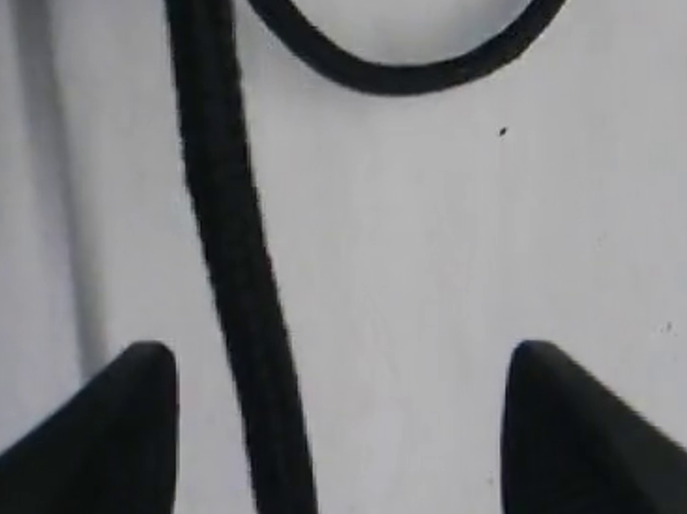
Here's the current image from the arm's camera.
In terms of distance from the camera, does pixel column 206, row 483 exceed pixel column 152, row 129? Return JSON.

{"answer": true}

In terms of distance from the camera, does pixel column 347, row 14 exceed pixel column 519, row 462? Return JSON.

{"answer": true}

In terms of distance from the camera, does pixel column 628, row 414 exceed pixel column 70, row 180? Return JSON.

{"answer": false}

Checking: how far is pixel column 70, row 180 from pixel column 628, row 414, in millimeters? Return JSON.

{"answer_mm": 130}

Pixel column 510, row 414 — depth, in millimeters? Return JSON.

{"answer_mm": 119}

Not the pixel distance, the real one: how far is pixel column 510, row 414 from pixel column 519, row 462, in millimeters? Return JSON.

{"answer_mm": 6}

